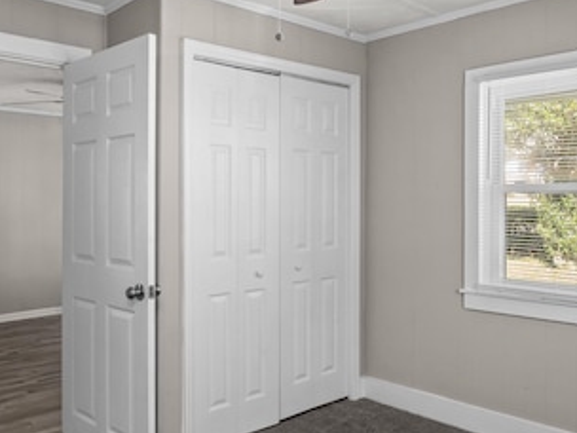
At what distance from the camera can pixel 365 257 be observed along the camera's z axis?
4.34 m

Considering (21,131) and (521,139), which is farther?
(21,131)

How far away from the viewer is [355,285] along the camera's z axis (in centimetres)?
426

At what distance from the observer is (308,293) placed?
402 cm

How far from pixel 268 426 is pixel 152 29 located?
7.93ft

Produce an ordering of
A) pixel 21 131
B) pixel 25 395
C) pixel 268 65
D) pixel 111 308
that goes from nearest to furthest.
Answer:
pixel 111 308, pixel 268 65, pixel 25 395, pixel 21 131

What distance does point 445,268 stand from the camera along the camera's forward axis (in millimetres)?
3871

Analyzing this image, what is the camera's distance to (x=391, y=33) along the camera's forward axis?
412 cm

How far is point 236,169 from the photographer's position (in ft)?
11.7

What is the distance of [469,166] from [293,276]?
1.29m

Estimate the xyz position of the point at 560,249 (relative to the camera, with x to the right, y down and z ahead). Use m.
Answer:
(1.51, 0.18, 3.40)

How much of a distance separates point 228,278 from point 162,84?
1.15 meters

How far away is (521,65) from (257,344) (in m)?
2.23

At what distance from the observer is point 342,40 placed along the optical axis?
164 inches

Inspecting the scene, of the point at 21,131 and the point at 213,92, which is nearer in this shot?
the point at 213,92

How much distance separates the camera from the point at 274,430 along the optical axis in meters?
3.76

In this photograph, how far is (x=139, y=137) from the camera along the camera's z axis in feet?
9.64

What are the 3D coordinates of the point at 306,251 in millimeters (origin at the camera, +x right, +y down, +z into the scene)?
(116, 226, 3998)

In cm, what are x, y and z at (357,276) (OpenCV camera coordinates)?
(48, 41, 426)

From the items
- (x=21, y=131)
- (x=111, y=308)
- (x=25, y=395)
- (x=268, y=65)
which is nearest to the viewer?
(x=111, y=308)

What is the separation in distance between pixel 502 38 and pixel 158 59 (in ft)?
6.47

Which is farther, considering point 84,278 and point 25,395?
point 25,395

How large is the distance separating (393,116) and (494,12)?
3.03ft
